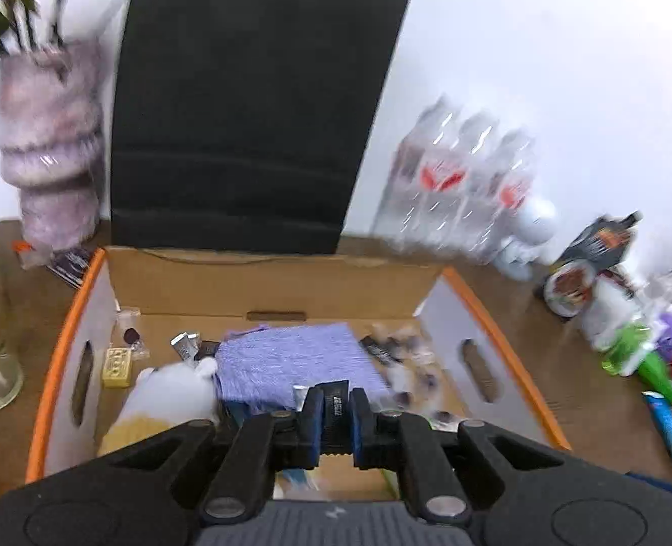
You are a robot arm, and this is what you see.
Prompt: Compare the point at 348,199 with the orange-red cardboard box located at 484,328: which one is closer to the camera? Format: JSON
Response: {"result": "orange-red cardboard box located at 484,328"}

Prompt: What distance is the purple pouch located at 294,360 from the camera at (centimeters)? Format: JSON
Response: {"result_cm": 30.2}

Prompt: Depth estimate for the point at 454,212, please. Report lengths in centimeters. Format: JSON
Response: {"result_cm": 51.7}

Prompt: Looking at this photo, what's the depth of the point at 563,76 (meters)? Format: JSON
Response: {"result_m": 0.434}

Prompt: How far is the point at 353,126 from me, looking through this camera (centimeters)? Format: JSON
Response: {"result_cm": 34.6}

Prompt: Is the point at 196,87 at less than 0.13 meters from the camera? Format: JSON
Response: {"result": false}

